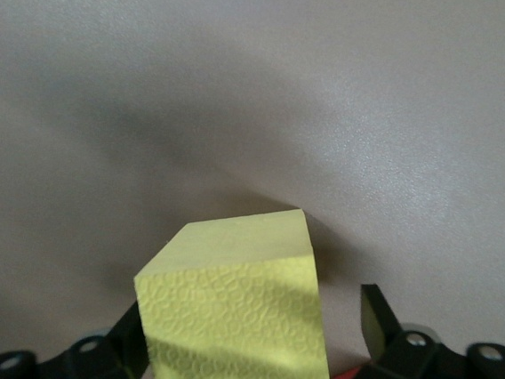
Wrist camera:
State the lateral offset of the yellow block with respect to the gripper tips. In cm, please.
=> left 0.9
